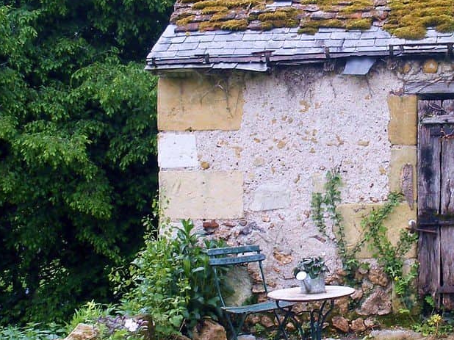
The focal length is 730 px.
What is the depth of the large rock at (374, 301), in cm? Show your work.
Endpoints: (357, 309), (391, 309)
Physical span ≈ 31.0 cm
Apparent span = 391 − 357 = 34 px
Distance from the camera = focal length × physical span ÷ apparent span = 730 × 31.0 ÷ 34 = 665.6 cm
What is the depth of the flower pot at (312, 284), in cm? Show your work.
Endpoints: (296, 279), (325, 279)
Physical span ≈ 21.5 cm
Apparent span = 325 − 296 = 29 px
Distance from the camera = focal length × physical span ÷ apparent span = 730 × 21.5 ÷ 29 = 541.2 cm
